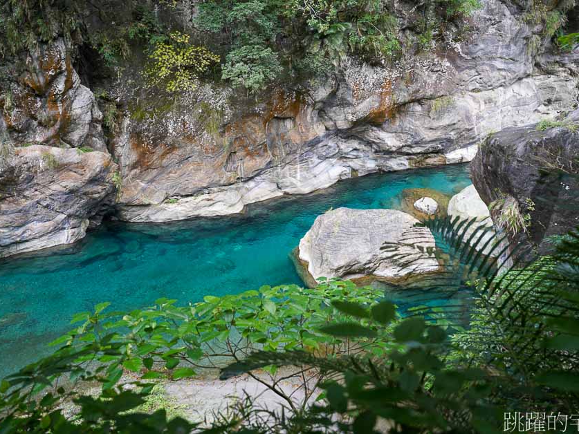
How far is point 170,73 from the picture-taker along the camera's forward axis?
32.6ft

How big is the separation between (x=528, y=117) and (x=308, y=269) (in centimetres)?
1040

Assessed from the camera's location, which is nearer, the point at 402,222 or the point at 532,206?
the point at 532,206

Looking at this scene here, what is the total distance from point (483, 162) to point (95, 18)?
29.8 ft

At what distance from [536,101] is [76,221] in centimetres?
1446

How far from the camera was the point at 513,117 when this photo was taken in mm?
13269

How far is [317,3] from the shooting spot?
9882 mm

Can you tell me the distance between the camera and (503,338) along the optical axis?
1456mm

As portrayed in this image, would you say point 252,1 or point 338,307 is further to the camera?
point 252,1

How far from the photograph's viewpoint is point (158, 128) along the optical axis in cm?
1016

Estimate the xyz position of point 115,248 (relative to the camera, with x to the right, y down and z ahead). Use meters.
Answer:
(-4.14, 0.75, 9.40)

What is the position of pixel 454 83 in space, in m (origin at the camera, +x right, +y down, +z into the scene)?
(5.18, -4.17, 12.53)

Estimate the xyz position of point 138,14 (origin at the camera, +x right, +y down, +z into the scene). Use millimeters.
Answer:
(-3673, -4941, 9652)

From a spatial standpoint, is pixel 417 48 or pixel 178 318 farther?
pixel 417 48

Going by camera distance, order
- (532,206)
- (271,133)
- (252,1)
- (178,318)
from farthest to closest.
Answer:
1. (271,133)
2. (252,1)
3. (532,206)
4. (178,318)

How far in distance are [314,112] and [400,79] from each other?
2.79 metres

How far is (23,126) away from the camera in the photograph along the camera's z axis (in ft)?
26.8

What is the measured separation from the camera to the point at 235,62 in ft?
31.9

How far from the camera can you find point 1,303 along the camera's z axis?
24.0 ft

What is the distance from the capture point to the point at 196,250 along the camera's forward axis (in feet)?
30.7

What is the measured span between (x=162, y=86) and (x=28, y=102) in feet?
9.92

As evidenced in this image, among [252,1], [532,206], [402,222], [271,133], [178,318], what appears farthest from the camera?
[271,133]

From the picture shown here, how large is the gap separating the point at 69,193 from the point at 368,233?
6.73 metres
